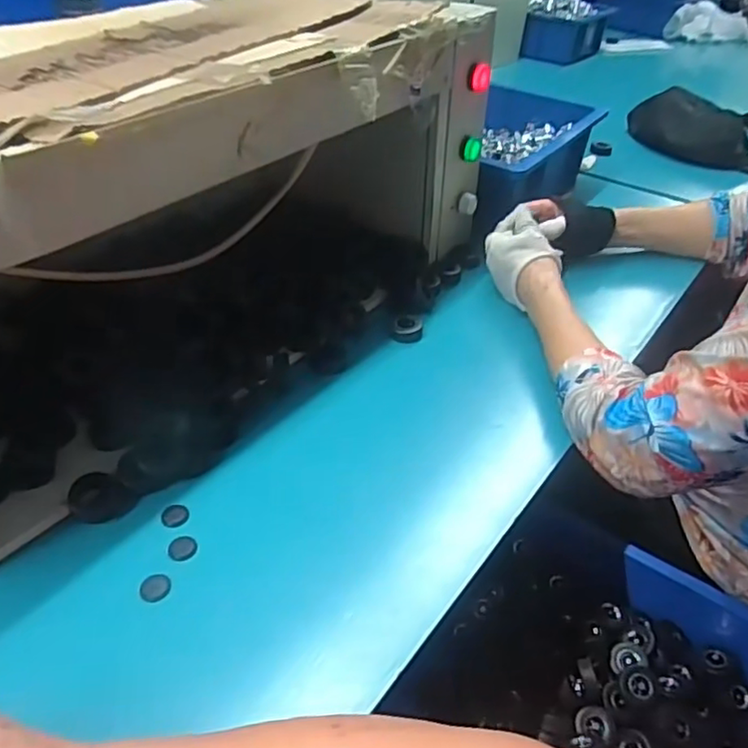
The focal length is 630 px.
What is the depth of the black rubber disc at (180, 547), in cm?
47.3
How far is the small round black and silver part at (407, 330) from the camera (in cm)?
69.5
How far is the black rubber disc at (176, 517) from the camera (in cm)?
50.0
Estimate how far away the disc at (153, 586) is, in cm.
44.6
